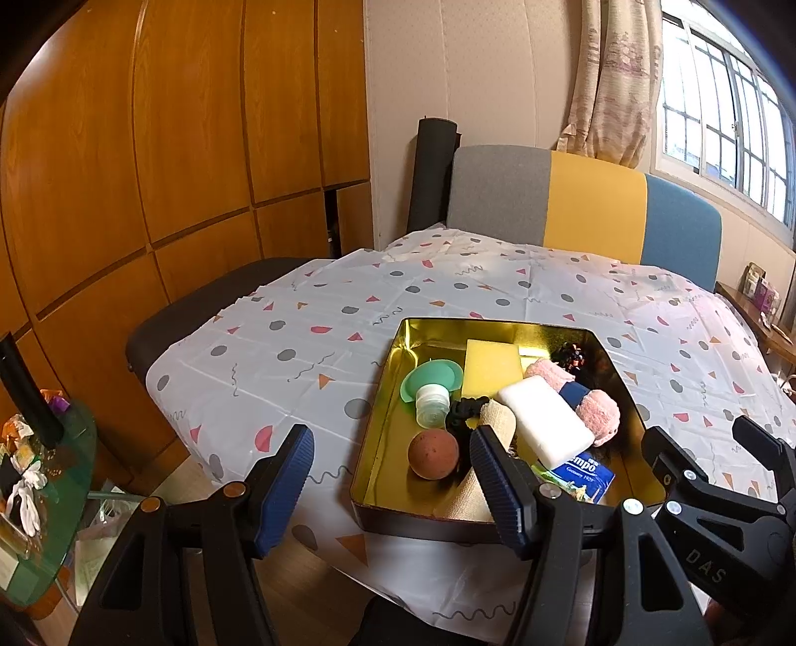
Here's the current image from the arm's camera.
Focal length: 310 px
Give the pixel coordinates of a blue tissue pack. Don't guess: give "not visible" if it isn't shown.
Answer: (x=587, y=472)
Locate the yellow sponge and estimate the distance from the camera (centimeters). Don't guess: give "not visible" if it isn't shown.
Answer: (x=490, y=365), 33.7 cm
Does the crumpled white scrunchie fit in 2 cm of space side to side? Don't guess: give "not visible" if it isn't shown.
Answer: not visible
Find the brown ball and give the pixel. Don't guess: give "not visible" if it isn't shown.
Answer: (x=433, y=453)
